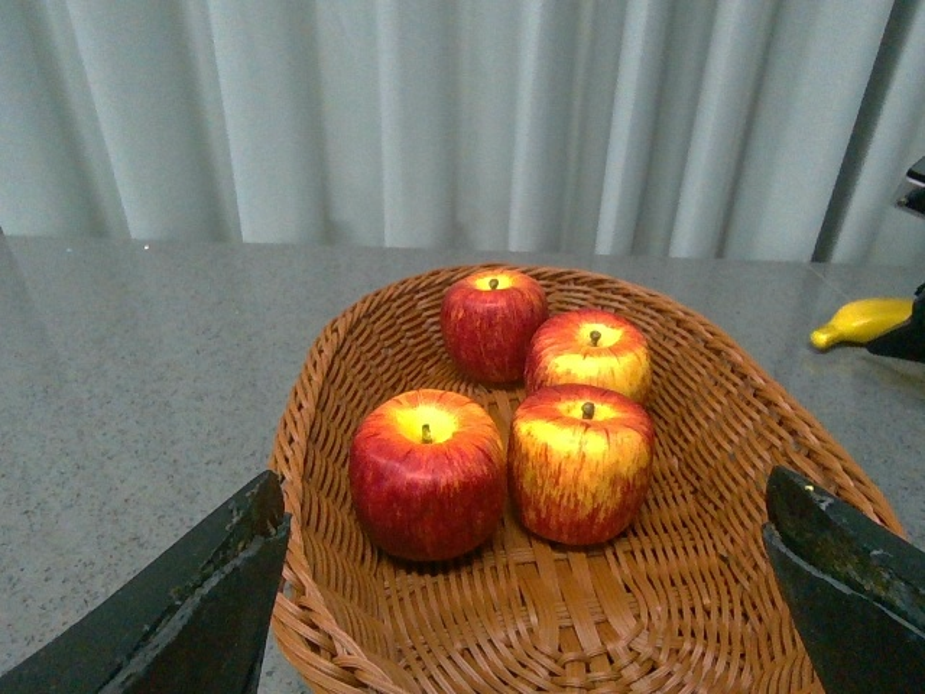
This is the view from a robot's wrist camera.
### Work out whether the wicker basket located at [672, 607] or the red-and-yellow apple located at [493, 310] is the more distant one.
The red-and-yellow apple.

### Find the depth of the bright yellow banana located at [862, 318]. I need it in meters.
Roughly 0.459m.

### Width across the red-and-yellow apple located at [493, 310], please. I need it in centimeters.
Roughly 6.0cm.

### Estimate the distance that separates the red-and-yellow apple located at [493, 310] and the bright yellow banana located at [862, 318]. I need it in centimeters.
Roughly 32.4cm.

